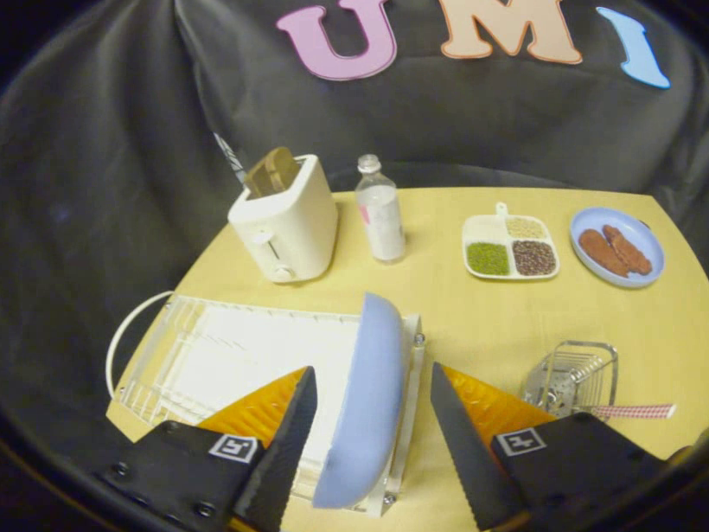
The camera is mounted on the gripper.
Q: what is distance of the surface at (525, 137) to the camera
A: 20.6 inches.
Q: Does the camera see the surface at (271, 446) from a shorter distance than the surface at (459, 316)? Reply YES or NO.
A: YES.
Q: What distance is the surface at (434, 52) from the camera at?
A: 16.6 inches.
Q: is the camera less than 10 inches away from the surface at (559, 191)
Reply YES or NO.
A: NO.
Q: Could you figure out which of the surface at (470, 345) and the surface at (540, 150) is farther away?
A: The surface at (540, 150).
